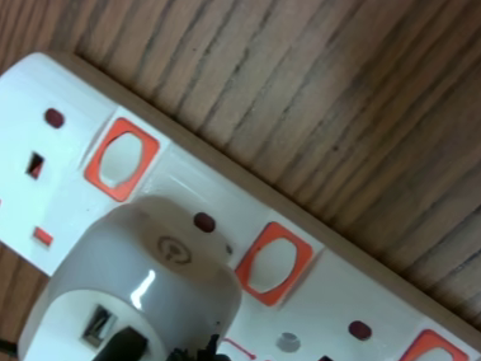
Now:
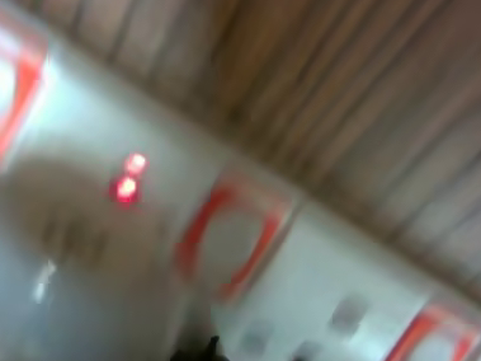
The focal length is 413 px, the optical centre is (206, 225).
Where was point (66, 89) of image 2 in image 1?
[171, 154]
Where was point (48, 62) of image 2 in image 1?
[162, 137]
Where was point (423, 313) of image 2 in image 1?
[427, 329]
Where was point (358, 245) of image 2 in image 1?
[373, 272]
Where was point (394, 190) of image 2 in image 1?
[408, 233]
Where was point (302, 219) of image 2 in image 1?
[329, 249]
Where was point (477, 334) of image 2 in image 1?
[474, 352]
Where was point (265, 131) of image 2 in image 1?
[308, 185]
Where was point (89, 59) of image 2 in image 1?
[187, 133]
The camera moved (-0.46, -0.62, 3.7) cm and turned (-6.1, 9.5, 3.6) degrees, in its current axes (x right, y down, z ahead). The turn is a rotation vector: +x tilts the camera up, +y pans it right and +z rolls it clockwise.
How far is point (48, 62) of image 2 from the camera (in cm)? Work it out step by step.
Match in image 1: (162, 137)
Lens distortion: small
Corrected for the turn = (162, 137) rotated by (6.1, -9.5, -3.6) degrees = (81, 91)
Parallax in x = 81 - 48 = 33 px
Pixels from centre = 81 - 206 = -125 px
Depth = (focal length × move right - pixels from centre × move ahead) / parallax = (413 × (-0.46) - (-125) × 3.7) / 33 = (-189.98 - (-462.5)) / 33 = 272.52 / 33 = 8.3 cm
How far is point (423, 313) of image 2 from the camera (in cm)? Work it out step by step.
Match in image 1: (427, 329)
Lens distortion: small
Corrected for the turn = (427, 329) rotated by (6.1, -9.5, -3.6) degrees = (346, 267)
Parallax in x = 346 - 423 = -77 px
Pixels from centre = 346 - 206 = 140 px
Depth = (focal length × move right - pixels from centre × move ahead) / parallax = (413 × (-0.46) - 140 × 3.7) / (-77) = (-189.98 - 518) / (-77) = -707.98 / (-77) = 9.2 cm
